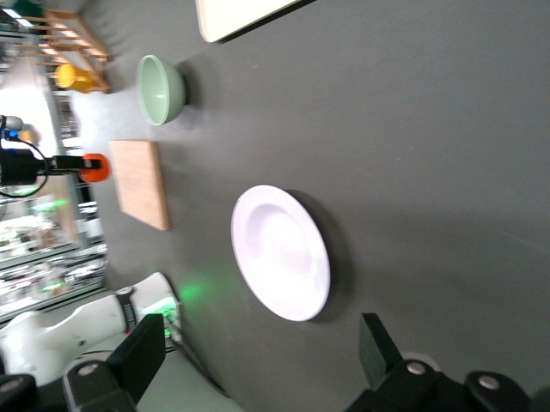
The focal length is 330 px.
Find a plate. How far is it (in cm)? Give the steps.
Pixel: (281, 253)
Edge pixels: (249, 189), (313, 318)
Apparent size = sqrt((313 - 249)^2 + (318 - 189)^2) = 144 px
Real size ≈ 21.8 cm
Depth = focal length * real size / apparent size = 330 * 21.8 / 144 = 50.0 cm
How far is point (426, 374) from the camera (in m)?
0.10
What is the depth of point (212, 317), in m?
0.82
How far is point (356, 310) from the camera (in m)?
0.47
